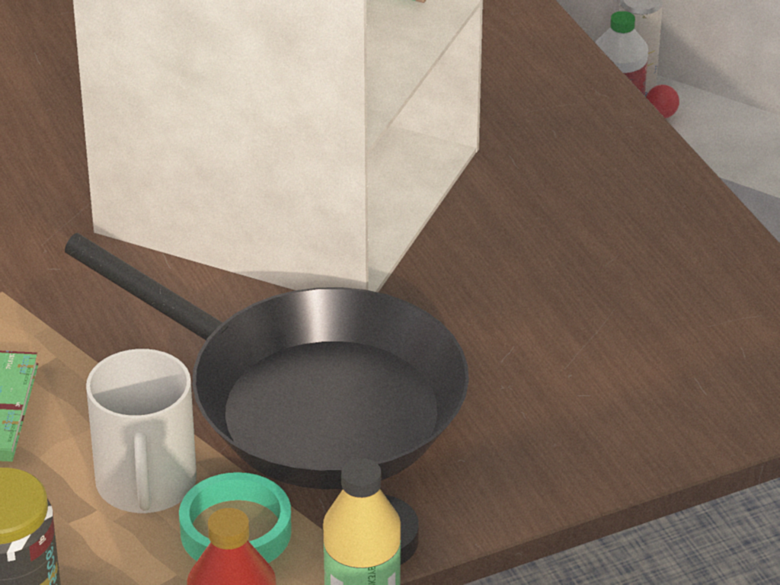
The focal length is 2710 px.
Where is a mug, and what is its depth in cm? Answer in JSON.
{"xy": [142, 430], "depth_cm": 222.5}
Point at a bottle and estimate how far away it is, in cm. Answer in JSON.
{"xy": [362, 531], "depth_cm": 206.9}
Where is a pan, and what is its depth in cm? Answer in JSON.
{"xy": [313, 375], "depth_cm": 241.4}
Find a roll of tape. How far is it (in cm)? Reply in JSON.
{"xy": [236, 491], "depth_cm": 229.0}
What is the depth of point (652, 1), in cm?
338.2
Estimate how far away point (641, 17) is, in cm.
337.1
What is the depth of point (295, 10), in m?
2.309
